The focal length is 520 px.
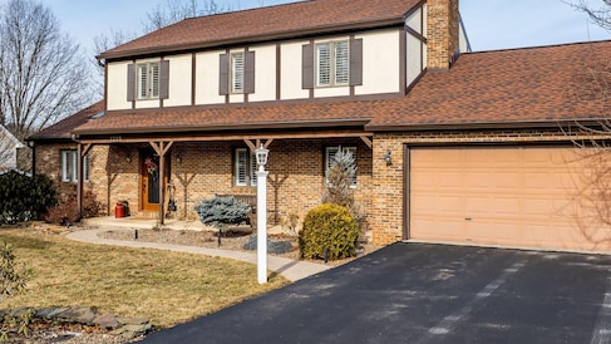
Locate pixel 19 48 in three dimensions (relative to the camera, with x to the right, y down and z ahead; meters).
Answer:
(-19.18, -8.32, 35.87)

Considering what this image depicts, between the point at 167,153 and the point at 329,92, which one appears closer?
the point at 329,92

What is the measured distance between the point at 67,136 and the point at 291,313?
15160 millimetres

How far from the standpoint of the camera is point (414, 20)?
14261 mm

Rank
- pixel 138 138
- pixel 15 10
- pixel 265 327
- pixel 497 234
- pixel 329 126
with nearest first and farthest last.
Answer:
pixel 265 327
pixel 497 234
pixel 329 126
pixel 138 138
pixel 15 10

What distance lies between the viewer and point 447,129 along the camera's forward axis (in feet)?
37.3

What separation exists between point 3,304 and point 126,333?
2658 mm

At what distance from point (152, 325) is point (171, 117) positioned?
36.3 feet

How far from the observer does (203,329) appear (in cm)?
588

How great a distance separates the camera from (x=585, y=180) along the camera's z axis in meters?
10.3

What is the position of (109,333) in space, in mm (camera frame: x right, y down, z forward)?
(-2129, 1755, 5846)

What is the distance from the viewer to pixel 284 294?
24.5 ft

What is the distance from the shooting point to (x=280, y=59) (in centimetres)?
1522

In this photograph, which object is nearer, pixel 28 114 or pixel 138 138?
pixel 138 138

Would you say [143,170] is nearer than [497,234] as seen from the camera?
No

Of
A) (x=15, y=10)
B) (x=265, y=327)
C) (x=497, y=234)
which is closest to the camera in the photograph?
(x=265, y=327)

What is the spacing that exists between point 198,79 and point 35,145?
317 inches

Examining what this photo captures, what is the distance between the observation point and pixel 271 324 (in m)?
6.00

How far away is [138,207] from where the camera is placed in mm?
18116

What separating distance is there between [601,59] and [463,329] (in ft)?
33.3

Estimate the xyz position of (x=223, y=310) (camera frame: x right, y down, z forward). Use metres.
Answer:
(-1.03, 1.75, 6.72)

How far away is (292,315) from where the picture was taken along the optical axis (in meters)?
6.34

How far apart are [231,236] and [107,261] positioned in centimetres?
385
